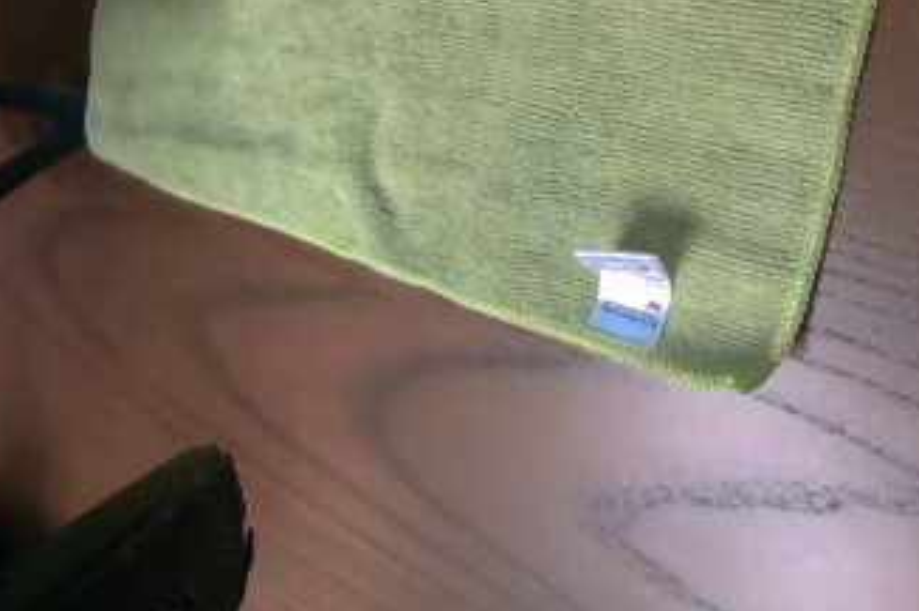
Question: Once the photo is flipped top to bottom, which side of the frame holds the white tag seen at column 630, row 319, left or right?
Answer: Right.

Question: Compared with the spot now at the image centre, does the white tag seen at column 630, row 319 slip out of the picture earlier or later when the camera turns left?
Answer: Earlier.

